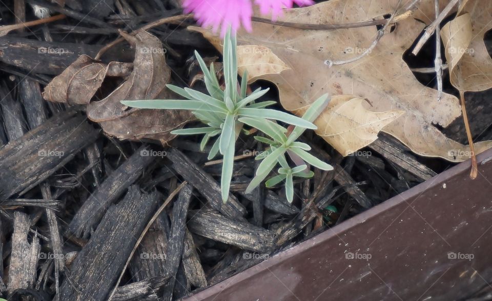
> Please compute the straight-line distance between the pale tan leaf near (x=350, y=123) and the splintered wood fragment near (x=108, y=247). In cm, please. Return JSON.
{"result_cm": 11.7}
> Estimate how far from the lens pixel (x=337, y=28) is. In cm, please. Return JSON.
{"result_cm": 29.6}
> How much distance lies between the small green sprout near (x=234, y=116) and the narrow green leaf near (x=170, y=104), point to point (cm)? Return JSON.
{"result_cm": 2.7}
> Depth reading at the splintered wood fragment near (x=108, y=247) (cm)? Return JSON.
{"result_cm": 29.7}
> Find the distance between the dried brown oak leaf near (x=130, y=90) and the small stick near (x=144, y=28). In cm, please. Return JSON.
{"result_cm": 3.4}
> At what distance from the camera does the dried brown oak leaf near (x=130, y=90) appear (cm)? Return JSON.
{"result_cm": 28.3}
